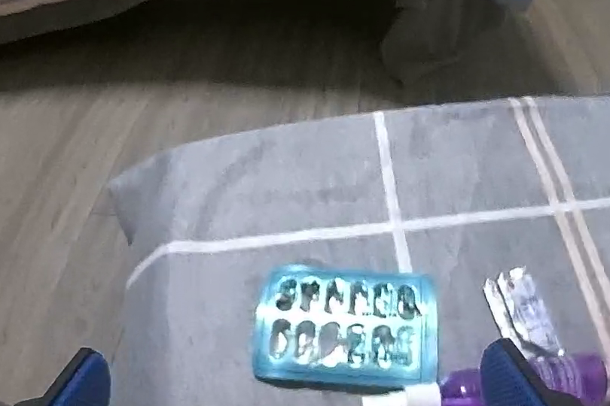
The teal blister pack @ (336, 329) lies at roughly 239 millimetres from the camera.
